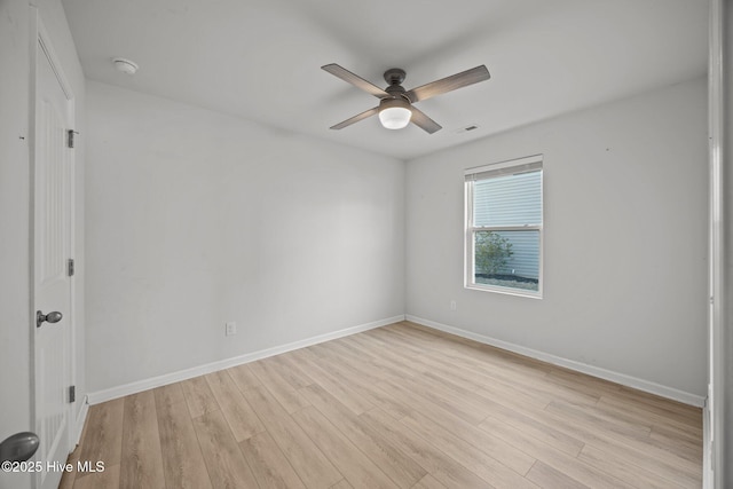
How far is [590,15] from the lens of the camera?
169cm

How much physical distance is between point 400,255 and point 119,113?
3636 mm

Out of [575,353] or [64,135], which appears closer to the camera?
[64,135]

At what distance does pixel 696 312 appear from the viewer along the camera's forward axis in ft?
7.62

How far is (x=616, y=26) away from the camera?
178 centimetres

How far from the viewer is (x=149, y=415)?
219 centimetres

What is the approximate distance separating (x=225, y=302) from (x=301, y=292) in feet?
2.85

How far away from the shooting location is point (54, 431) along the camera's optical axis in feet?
4.76

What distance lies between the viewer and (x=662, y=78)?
2305mm

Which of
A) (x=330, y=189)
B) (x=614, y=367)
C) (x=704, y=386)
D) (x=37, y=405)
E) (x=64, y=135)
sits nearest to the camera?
(x=37, y=405)

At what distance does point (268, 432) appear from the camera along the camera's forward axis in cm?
201

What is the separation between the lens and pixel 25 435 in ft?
1.81

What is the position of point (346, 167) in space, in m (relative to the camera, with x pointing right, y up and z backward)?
(-0.27, 1.04, -4.00)

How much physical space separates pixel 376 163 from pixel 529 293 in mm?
2645

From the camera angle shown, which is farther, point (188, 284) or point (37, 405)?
point (188, 284)

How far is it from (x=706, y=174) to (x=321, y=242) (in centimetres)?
354

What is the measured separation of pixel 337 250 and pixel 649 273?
314 centimetres

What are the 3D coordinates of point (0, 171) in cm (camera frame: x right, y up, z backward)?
(-112, 22, -90)

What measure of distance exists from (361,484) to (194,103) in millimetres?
3252

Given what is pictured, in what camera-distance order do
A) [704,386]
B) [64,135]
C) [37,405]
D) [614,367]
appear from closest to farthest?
[37,405]
[64,135]
[704,386]
[614,367]

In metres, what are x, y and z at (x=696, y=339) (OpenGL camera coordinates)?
(2.59, -0.75, -2.32)

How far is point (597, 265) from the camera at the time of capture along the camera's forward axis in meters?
2.82

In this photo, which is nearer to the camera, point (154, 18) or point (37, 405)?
point (37, 405)
